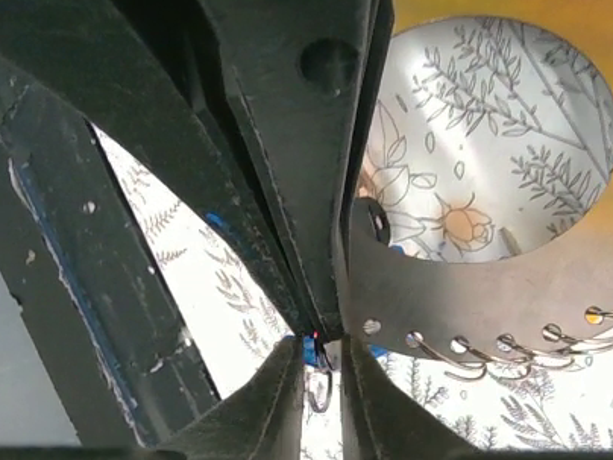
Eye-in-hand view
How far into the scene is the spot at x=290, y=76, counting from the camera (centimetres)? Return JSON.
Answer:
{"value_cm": 8.1}
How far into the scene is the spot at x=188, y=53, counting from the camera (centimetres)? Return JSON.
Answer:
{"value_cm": 8.4}
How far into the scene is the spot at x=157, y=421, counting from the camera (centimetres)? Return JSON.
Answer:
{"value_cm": 32.7}
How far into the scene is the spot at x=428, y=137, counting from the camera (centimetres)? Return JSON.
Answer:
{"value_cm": 22.7}
